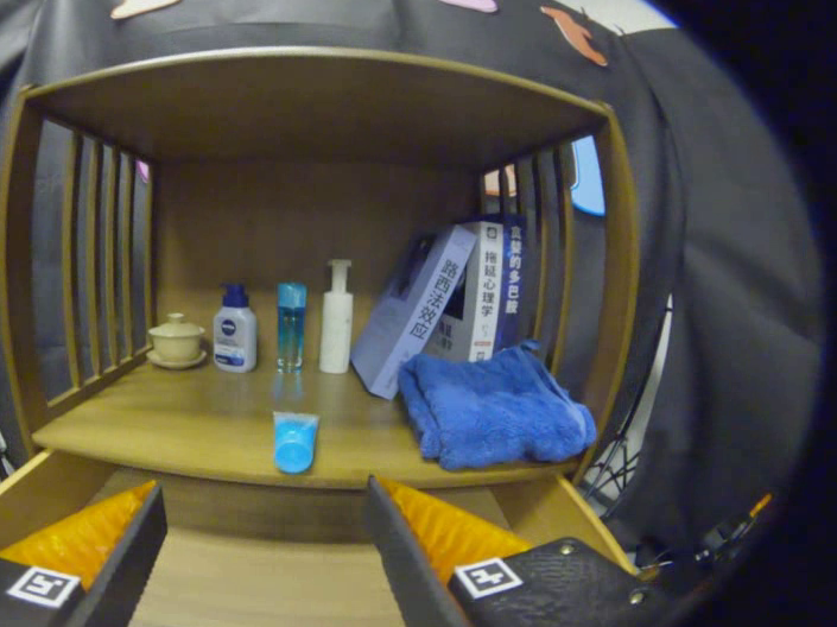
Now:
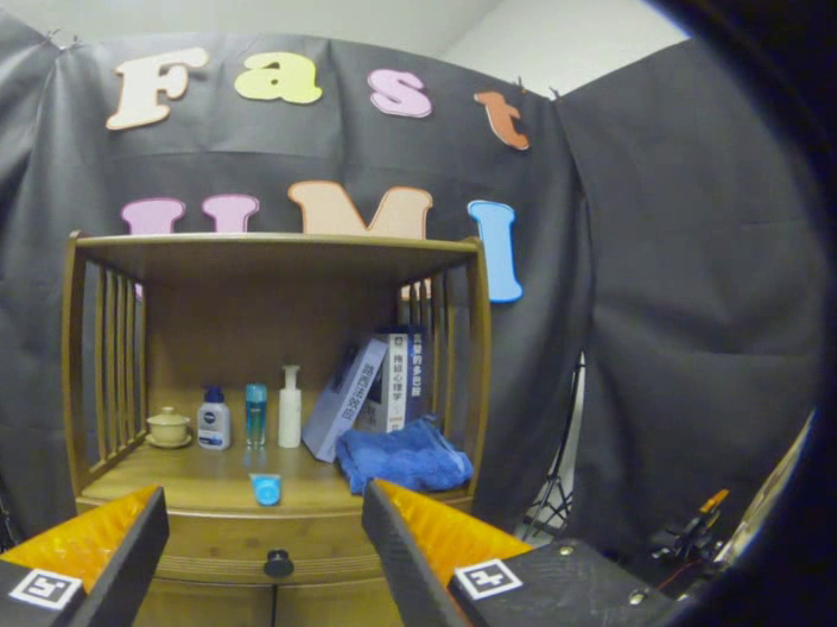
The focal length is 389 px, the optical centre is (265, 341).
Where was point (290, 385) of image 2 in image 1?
[338, 287]
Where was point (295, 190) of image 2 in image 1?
hidden
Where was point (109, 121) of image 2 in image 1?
[115, 12]
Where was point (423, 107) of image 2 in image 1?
[487, 4]
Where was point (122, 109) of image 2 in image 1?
[130, 0]
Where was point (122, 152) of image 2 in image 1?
[130, 35]
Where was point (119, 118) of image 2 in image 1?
[126, 7]
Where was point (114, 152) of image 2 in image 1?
[121, 37]
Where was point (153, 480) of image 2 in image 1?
[136, 416]
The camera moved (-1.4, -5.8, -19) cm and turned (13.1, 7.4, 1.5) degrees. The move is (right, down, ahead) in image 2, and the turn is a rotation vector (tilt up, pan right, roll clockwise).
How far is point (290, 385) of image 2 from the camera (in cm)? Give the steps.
Same point in image 1: (338, 287)
Lens distortion: too large to triangulate
Depth ~ 74.7 cm
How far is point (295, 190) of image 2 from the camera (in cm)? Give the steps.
Same point in image 1: hidden, so can't triangulate
Depth ~ 84.0 cm
